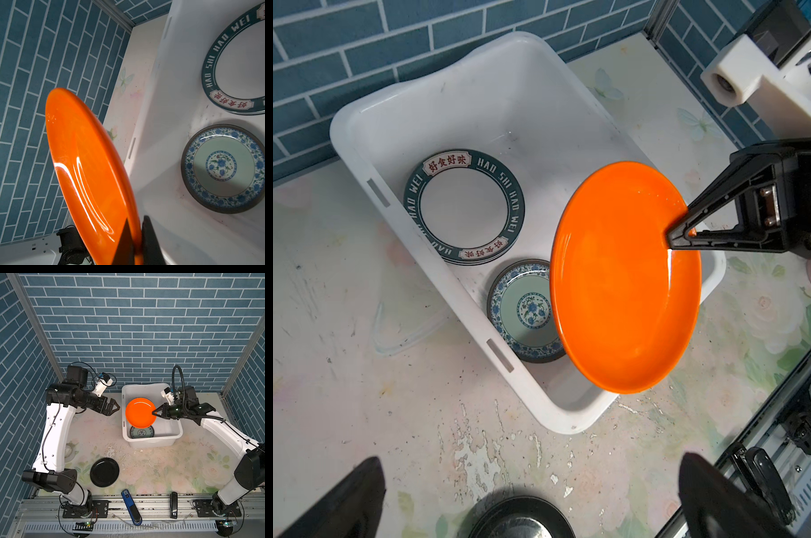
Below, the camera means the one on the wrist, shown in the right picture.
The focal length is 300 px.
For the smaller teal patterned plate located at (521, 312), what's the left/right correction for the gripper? Left by 0.8 centimeters
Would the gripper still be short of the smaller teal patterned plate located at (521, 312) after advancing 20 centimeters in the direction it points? Yes
